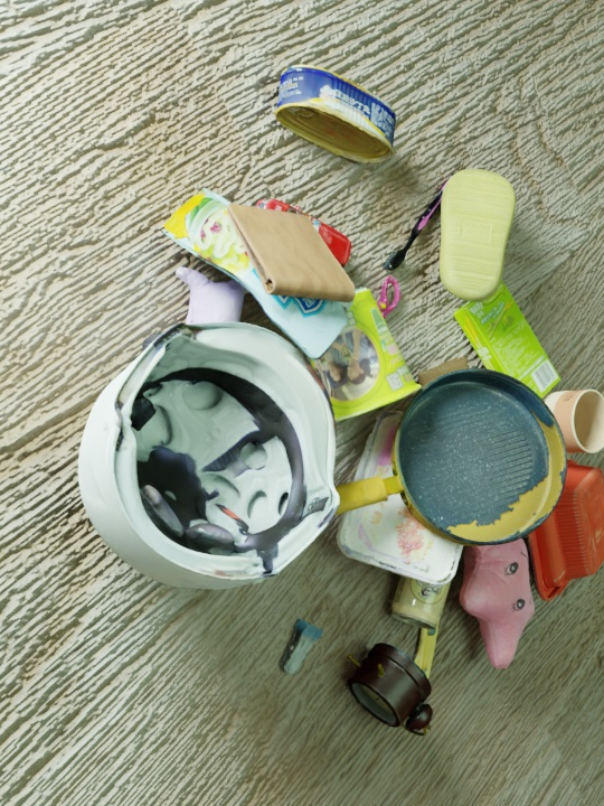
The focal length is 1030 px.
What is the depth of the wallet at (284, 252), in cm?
99.2
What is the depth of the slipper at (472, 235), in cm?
125.8
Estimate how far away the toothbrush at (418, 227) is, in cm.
124.2
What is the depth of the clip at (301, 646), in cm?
107.8
